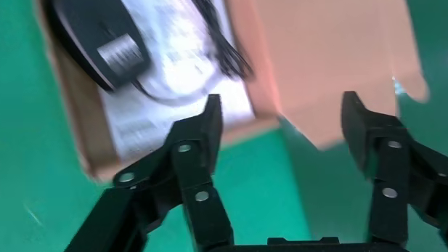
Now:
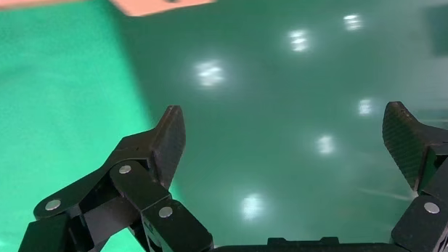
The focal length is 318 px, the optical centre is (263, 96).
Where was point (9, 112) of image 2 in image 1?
out of view
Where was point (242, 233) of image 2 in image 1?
out of view
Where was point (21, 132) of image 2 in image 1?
out of view
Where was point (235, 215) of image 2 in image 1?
out of view
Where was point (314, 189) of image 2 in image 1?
out of view
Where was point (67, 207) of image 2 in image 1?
on the gripper
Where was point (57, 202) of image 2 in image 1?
on the gripper
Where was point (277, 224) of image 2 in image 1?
out of view
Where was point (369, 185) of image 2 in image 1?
out of view
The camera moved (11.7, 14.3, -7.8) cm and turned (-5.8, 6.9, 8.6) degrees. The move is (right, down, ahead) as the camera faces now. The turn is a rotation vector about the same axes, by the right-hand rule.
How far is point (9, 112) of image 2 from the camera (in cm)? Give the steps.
In image 1: out of view, so can't triangulate
Depth by eye ≈ 33.2 cm
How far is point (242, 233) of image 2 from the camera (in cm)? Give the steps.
In image 1: out of view, so can't triangulate
Depth by eye ≈ 46.7 cm
